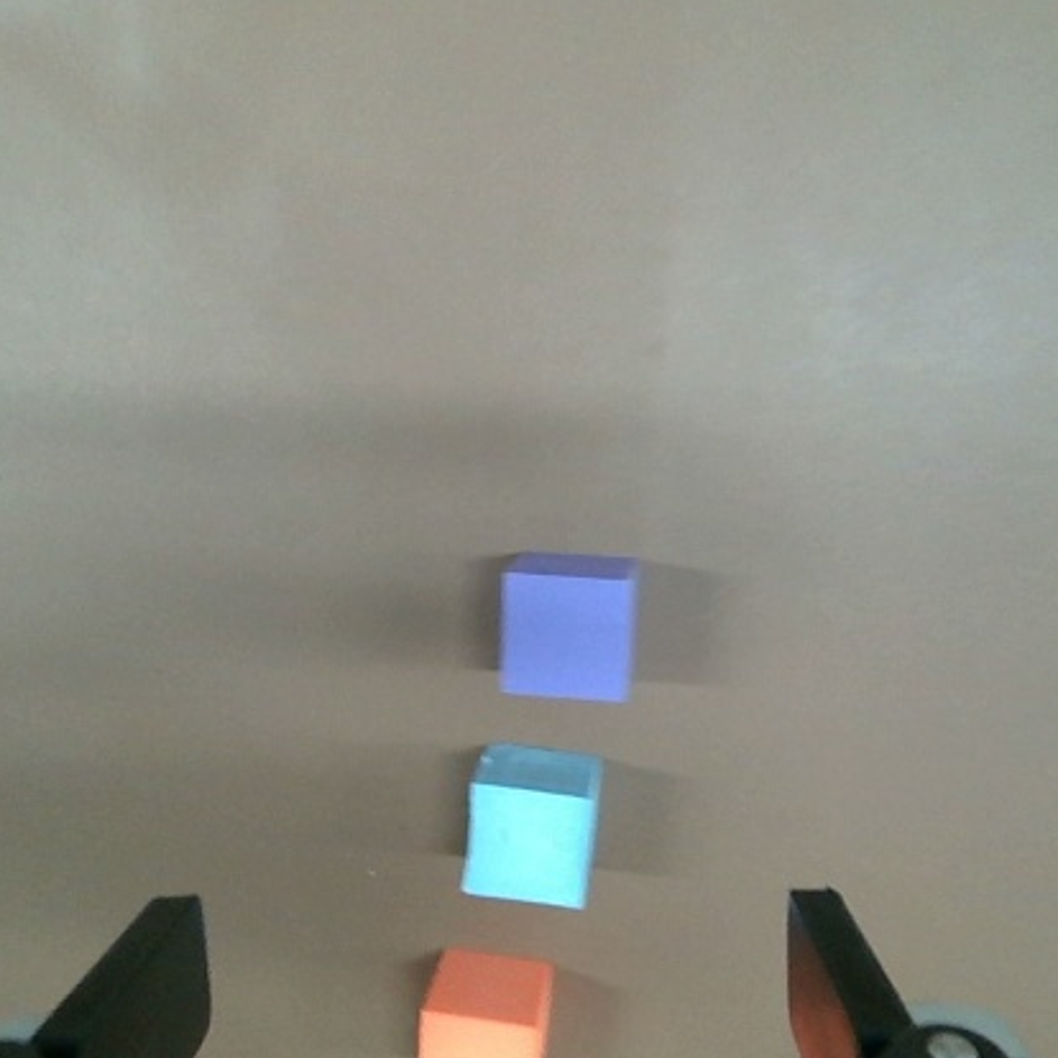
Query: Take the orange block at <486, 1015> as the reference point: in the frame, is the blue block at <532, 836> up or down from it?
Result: up
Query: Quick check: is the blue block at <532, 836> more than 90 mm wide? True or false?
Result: false
